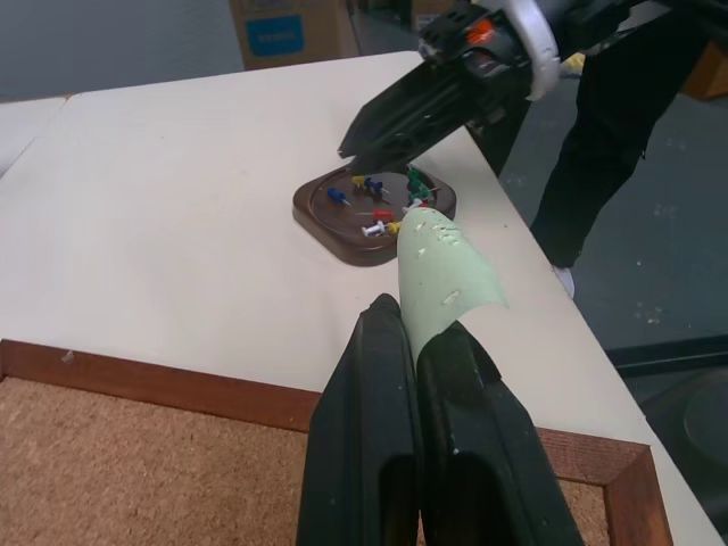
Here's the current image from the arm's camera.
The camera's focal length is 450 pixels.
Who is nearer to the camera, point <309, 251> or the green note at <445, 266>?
green note at <445, 266>
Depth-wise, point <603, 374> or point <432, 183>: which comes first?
point <603, 374>
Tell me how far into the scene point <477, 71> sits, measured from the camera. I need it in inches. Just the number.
8.4
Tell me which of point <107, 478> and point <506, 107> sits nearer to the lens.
point <107, 478>
